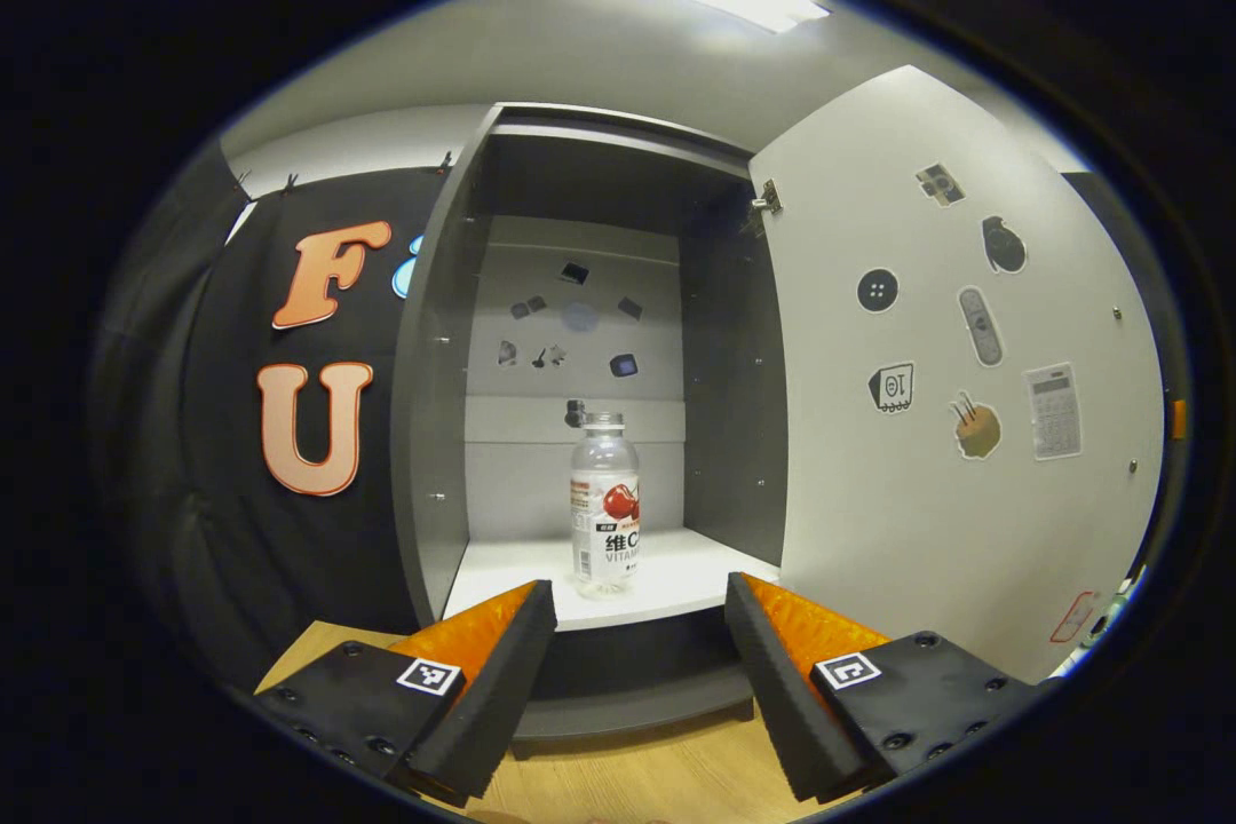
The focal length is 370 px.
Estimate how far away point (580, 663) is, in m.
0.412
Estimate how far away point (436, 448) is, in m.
0.312
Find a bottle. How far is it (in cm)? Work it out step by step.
Pixel: (603, 461)
Opposite edges: (571, 505), (639, 505)
Apparent size = 639 - 571 = 68 px
Real size ~ 6.0 cm
Distance = focal length * real size / apparent size = 370 * 6.0 / 68 = 32.6 cm
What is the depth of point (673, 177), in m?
0.418
